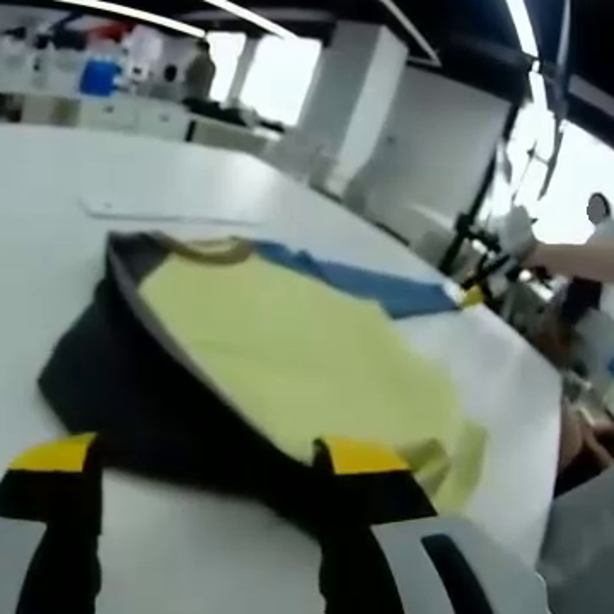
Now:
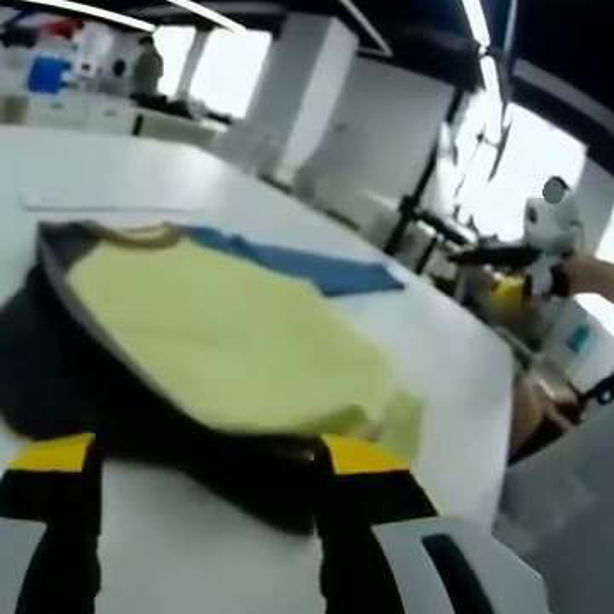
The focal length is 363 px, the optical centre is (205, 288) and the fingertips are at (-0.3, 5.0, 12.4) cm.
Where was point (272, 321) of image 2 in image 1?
[342, 344]
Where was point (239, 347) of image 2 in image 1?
[313, 370]
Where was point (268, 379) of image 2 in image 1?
[343, 406]
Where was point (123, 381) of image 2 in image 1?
[201, 401]
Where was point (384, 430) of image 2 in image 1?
[453, 464]
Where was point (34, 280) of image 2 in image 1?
[106, 292]
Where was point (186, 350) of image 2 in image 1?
[259, 370]
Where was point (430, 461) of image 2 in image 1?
[486, 493]
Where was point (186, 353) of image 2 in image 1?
[262, 376]
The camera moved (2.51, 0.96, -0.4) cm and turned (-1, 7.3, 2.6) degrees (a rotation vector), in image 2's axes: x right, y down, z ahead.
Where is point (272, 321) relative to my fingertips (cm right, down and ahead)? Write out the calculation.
Match in image 1: (342, 344)
Lens distortion: too large to triangulate
Depth by eye ≈ 34.3 cm
Right of the camera = (x - centre x) * depth / focal length = (272 - 205) * 34.3 / 363 = 6.3 cm
Down from the camera = (y - centre y) * depth / focal length = (321 - 288) * 34.3 / 363 = 3.1 cm
From the fingertips = (right, down, depth) - fingertips = (6.3, 3.1, 34.3) - (-0.3, 5.0, 12.4) = (6.6, -1.9, 21.9) cm
Would the fingertips close on that exact spot? no
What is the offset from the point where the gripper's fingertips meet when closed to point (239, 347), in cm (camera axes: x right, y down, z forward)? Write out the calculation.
Match in image 1: (313, 370)
Lens distortion: too large to triangulate
Depth by eye ≈ 29.1 cm
Right of the camera = (x - centre x) * depth / focal length = (239 - 205) * 29.1 / 363 = 2.7 cm
Down from the camera = (y - centre y) * depth / focal length = (347 - 288) * 29.1 / 363 = 4.7 cm
From the fingertips = (right, down, depth) - fingertips = (2.7, 4.7, 29.1) - (-0.3, 5.0, 12.4) = (3.0, -0.3, 16.7) cm
Would the fingertips close on that exact spot? no
